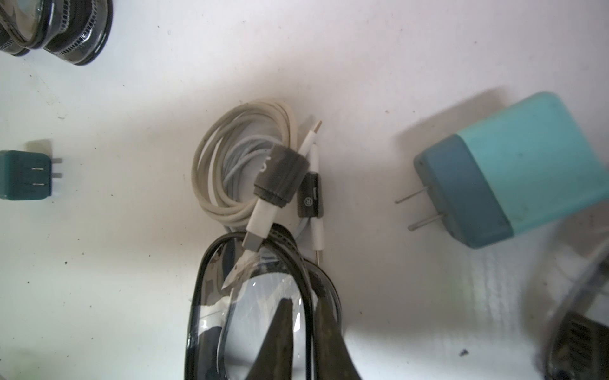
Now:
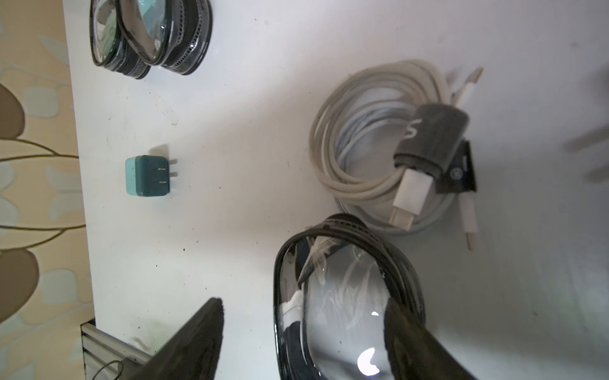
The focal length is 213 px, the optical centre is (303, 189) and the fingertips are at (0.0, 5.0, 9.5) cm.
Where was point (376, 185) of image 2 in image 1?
[240, 210]
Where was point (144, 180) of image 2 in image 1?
[9, 181]
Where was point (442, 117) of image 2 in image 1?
[283, 158]
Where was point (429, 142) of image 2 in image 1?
[272, 177]
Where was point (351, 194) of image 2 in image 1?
[222, 216]
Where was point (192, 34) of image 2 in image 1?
[82, 24]
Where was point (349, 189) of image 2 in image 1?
[221, 212]
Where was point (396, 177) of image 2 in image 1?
[253, 205]
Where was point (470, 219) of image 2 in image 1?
[318, 239]
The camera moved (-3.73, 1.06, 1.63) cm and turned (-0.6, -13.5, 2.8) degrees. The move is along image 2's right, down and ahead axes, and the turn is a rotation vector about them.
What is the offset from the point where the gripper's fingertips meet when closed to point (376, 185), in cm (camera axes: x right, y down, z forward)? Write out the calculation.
Same point in image 1: (240, 210)
Lens distortion: small
With the camera's turn undone = (240, 210) rotated by (0.6, 13.5, -2.8) degrees = (293, 209)
Shift in x = 293 - 376 = -83 px
Pixels from centre = 293 - 303 = -10 px
Depth = (focal length × move right - pixels from centre × move ahead) / shift = (213 × (-3.73) - (-10) × 1.63) / (-83) = (-794.49 - (-16.3)) / (-83) = -778.19 / (-83) = 9.4 cm
Right of the camera = (x - centre x) × depth / focal length = (376 - 303) × 9.4 / 213 = 3.2 cm
Down from the camera = (y - centre y) × depth / focal length = (185 - 189) × 9.4 / 213 = -0.2 cm
Offset = (right, down, depth) - fingertips = (3.2, -0.2, 9.4) - (0.0, 5.0, 9.5) = (3.2, -5.2, -0.1) cm
Between the fingers? no
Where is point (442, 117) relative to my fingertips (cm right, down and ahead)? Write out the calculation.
Same point in image 1: (283, 158)
Lens distortion: small
With the camera's turn undone = (283, 158) rotated by (0.6, 13.5, -2.8) degrees = (332, 155)
Shift in x = 332 - 442 = -110 px
Pixels from centre = 332 - 303 = 29 px
Depth = (focal length × move right - pixels from centre × move ahead) / shift = (213 × (-3.73) - 29 × 1.63) / (-110) = (-794.49 - 47.27) / (-110) = -841.76 / (-110) = 7.7 cm
Right of the camera ≈ 5.0 cm
Down from the camera ≈ -2.4 cm
Offset = (right, down, depth) - fingertips = (5.0, -2.4, 7.7) - (0.0, 5.0, 9.5) = (5.0, -7.4, -1.8) cm
Between the fingers? no
